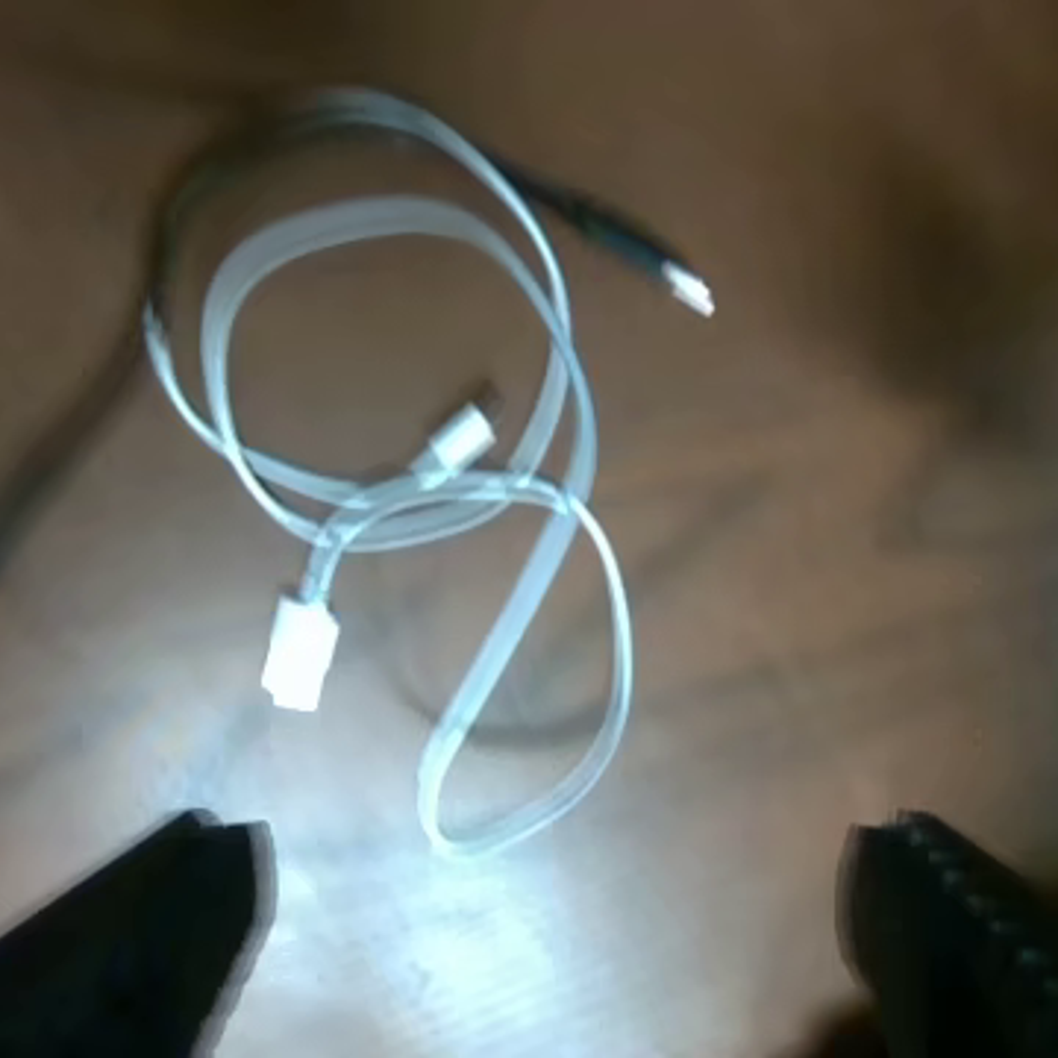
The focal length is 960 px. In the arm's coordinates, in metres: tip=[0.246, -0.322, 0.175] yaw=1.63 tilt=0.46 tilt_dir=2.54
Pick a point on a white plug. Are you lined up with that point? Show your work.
White plug: at (301, 645)
Going straight down, the gripper lands at: (366, 588)
Gap right in the picture ≈ -0.018 m
Gap up in the picture ≈ -0.015 m
Picture right, in the arm's axes = (cos(yaw), sin(yaw)) = (cos(1.63), sin(1.63)) = (-0.059, 0.998)
Picture up, in the arm's axes = (-sin(yaw), cos(yaw)) = (-0.998, -0.059)
Move = gap right · picture right + gap up · picture up = -0.018 · (-0.059, 0.998) + (-0.015) · (-0.998, -0.059) = (0.016, -0.017) m
Target = tip + move = (0.246, -0.322) + (0.016, -0.017) = (0.262, -0.339) m
Distance to move = √(0.016² + (-0.017)²) = 0.023 m
Lined up (within 0.02 m)? 0.023 ≥ 0.02, so no
